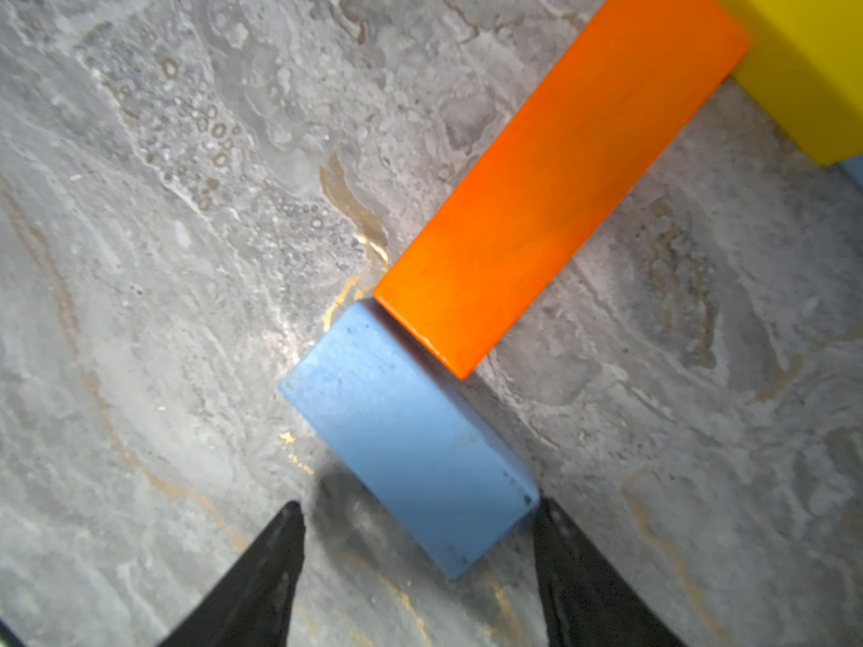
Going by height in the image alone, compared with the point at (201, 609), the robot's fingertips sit higher.
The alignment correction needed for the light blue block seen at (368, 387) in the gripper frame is 1.4 centimeters left and 3.7 centimeters up.
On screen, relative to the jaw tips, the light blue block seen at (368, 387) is higher.
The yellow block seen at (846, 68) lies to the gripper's right.
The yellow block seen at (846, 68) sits 7.2 centimeters from the camera.
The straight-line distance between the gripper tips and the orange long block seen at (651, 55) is 11.4 centimeters.
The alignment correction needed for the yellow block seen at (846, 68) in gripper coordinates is 8.3 centimeters right and 9.7 centimeters up.
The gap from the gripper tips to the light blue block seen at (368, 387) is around 4.0 centimeters.
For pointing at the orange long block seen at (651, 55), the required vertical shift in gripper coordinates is up.
